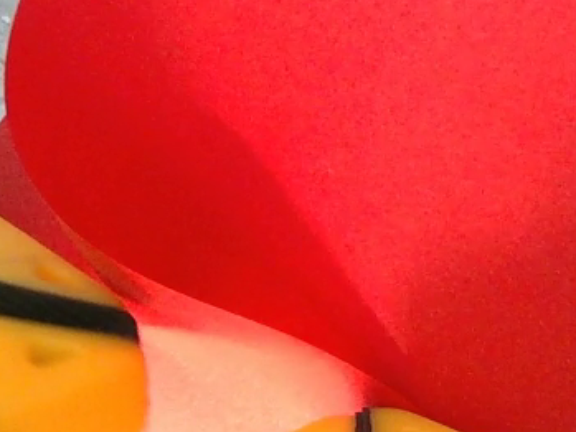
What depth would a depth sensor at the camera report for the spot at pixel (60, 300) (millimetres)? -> 91
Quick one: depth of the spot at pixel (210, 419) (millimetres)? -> 113
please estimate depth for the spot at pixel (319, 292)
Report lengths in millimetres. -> 92
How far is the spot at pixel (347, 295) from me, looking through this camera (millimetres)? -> 89
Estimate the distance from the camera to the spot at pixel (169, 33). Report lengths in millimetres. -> 93
